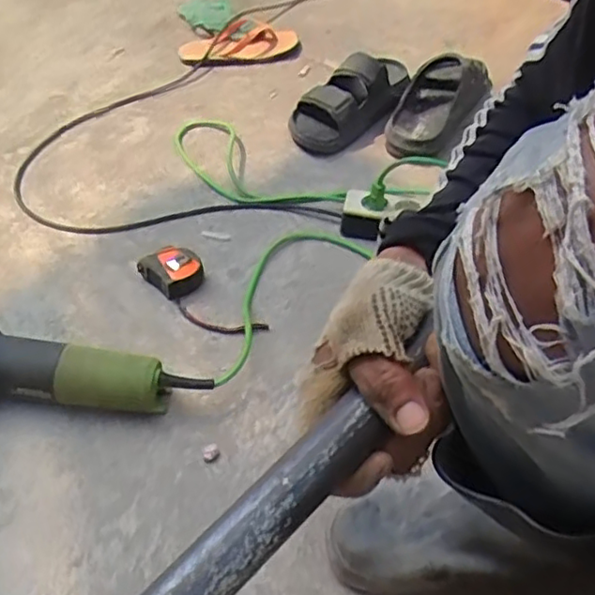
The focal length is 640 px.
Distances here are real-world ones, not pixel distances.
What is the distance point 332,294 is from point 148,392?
288mm

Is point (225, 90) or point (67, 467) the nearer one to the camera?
point (67, 467)

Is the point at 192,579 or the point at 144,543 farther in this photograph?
the point at 144,543

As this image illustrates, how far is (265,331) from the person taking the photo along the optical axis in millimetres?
765

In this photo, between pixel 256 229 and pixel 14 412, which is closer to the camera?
pixel 14 412

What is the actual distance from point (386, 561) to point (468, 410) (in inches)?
10.61

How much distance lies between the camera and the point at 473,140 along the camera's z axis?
459mm

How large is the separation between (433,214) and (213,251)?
486 millimetres

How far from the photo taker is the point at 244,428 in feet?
2.201

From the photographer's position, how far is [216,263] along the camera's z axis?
853 mm

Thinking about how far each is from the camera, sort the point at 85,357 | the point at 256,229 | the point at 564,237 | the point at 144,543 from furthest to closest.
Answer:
the point at 256,229 → the point at 85,357 → the point at 144,543 → the point at 564,237

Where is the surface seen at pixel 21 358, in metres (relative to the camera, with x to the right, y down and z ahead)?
(-0.284, 0.062, 0.646)

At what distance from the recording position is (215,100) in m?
1.139

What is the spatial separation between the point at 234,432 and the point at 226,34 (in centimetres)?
89.7

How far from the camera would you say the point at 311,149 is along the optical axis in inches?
40.38

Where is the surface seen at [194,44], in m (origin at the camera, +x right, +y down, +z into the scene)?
(-0.198, -0.485, 1.236)

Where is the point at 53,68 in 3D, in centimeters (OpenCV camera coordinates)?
(-44.8, -42.0, 117.0)

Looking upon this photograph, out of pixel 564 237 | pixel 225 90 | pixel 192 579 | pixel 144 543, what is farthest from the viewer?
pixel 225 90

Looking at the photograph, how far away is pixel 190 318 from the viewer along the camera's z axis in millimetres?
771

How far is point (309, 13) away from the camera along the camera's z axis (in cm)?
133.0

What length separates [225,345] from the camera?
0.752 metres

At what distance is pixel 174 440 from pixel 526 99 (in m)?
0.458

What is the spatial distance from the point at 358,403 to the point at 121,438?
410 millimetres
